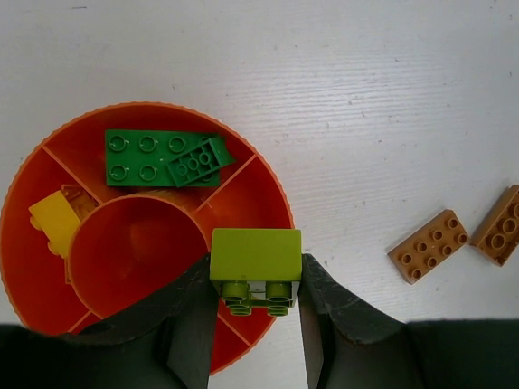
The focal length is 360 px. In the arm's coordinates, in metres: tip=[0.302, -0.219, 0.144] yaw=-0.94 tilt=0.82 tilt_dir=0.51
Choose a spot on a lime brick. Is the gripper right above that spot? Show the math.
Lime brick: pixel (255, 255)
Going straight down, the gripper lands at: (257, 260)
Gap right in the image ≈ -0.002 m
Gap up in the image ≈ 0.006 m
Image right, in the arm's axes = (cos(yaw), sin(yaw)) = (cos(-0.94), sin(-0.94)) = (0.590, -0.808)
Image up, in the arm's axes = (-sin(yaw), cos(yaw)) = (0.808, 0.590)
Move = gap right · image right + gap up · image up = -0.002 · (0.590, -0.808) + 0.006 · (0.808, 0.590) = (0.004, 0.005) m
Target = tip + move = (0.302, -0.219) + (0.004, 0.005) = (0.306, -0.214) m
Length of the move = √(0.004² + 0.005²) = 0.006 m
Lined up (within 0.02 m)? 0.006 < 0.02, so yes
